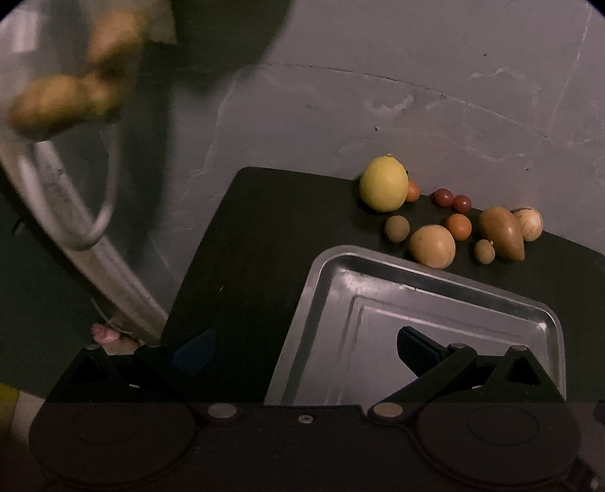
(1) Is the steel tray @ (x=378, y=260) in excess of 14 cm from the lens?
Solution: yes
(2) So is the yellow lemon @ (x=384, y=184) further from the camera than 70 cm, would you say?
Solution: no
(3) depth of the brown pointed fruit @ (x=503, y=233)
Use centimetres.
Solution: 27.2 cm from the camera.
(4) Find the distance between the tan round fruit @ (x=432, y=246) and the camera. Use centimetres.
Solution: Estimated at 26.0 cm.
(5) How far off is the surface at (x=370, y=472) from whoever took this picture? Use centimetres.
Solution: It's 4.0 cm away.
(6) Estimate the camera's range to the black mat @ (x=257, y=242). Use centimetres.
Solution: Approximately 28.1 cm.
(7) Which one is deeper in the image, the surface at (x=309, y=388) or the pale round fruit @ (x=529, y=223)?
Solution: The pale round fruit @ (x=529, y=223).
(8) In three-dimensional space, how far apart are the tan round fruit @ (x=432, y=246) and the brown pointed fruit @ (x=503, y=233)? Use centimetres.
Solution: Just about 10.7 cm.
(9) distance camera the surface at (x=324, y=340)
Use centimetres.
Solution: 23.1 cm from the camera.
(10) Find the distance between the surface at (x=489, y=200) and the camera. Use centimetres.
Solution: Estimated at 33.8 cm.
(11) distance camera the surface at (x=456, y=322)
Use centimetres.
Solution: Estimated at 24.8 cm.
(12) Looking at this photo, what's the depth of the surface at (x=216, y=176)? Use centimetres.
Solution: Approximately 35.4 cm.
